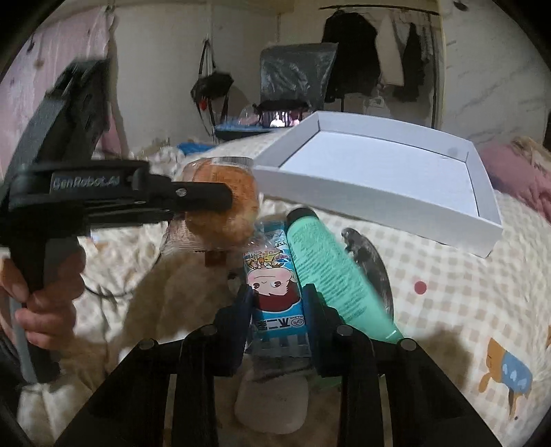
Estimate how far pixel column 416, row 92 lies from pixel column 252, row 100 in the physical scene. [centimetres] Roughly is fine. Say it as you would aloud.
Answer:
one hundred thirty-five centimetres
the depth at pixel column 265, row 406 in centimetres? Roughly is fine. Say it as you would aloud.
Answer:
nine centimetres
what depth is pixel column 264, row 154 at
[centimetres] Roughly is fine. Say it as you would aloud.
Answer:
twenty-four centimetres
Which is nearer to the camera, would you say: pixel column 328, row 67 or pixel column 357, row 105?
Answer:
pixel column 328, row 67
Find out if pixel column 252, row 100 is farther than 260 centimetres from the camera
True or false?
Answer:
false
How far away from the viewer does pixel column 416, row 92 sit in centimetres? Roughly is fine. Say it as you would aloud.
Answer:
eighty-three centimetres
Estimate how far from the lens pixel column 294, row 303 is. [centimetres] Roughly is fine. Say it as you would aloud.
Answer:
twelve centimetres
